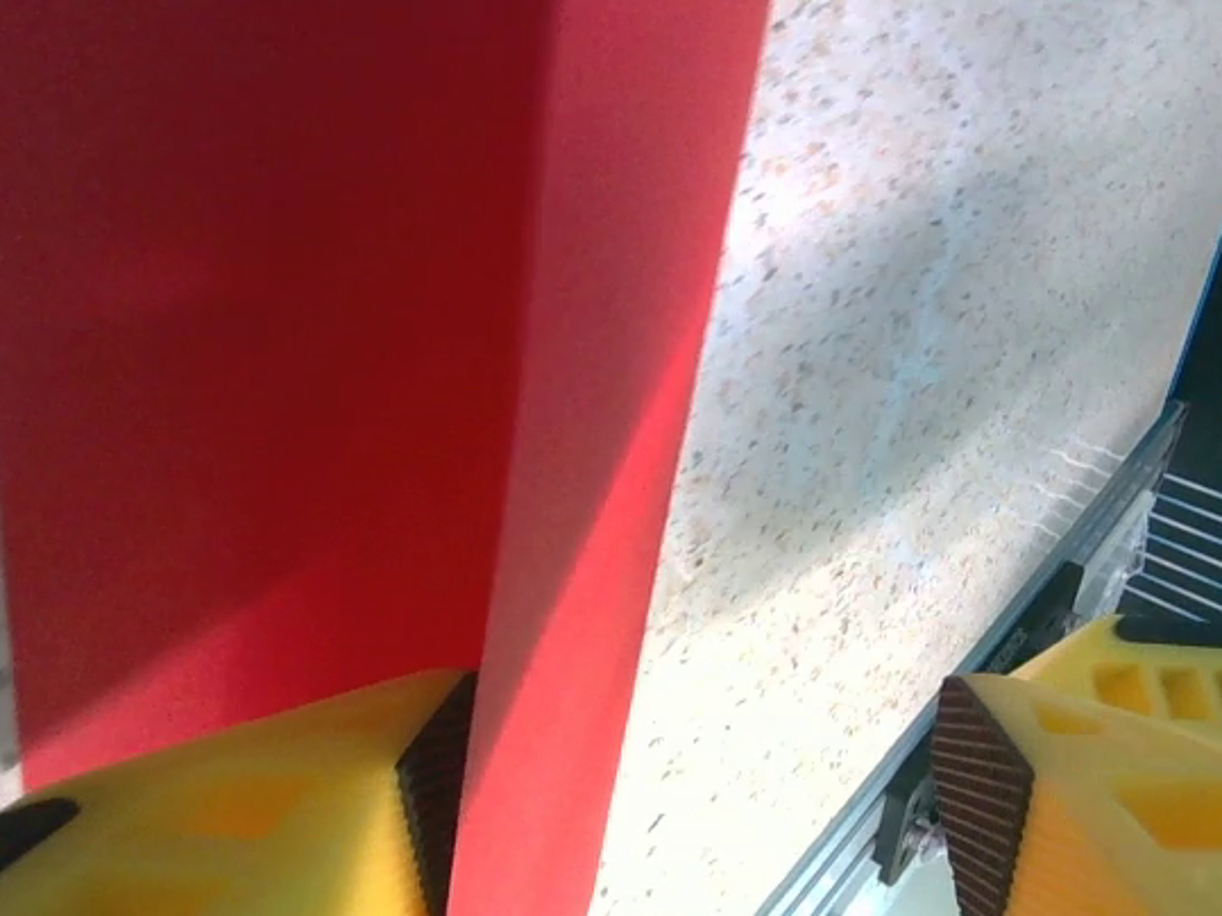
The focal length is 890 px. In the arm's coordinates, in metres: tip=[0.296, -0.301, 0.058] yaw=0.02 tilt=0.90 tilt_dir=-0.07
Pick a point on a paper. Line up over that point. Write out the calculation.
Paper: pixel (318, 255)
Spot straight below the gripper: (439, 528)
Gap right in the picture ≈ -0.009 m
Gap up in the picture ≈ 0.044 m
Picture right, in the arm's axes = (cos(yaw), sin(yaw)) = (cos(0.02), sin(0.02)) = (1.000, 0.020)
Picture up, in the arm's axes = (-sin(yaw), cos(yaw)) = (-0.020, 1.000)
Move = gap right * picture right + gap up * picture up = -0.009 * (1.000, 0.020) + 0.044 * (-0.020, 1.000) = (-0.010, 0.044) m
Target = tip + move = (0.296, -0.301) + (-0.010, 0.044) = (0.286, -0.257) m
Length of the move = sqrt((-0.010)^2 + 0.044^2) = 0.045 m
Already lined up (within 0.02 m)? 0.045 >= 0.02, so no
